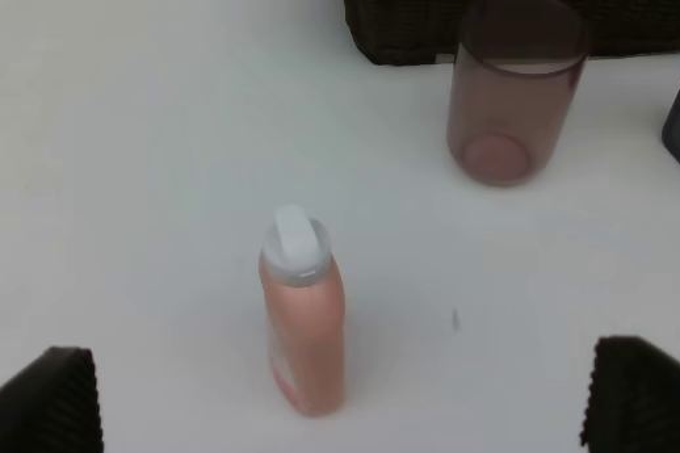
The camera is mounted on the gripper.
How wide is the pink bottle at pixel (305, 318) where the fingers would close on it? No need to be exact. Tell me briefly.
Around 34mm across.
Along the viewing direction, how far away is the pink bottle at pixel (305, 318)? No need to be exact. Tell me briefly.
Maybe 319mm.
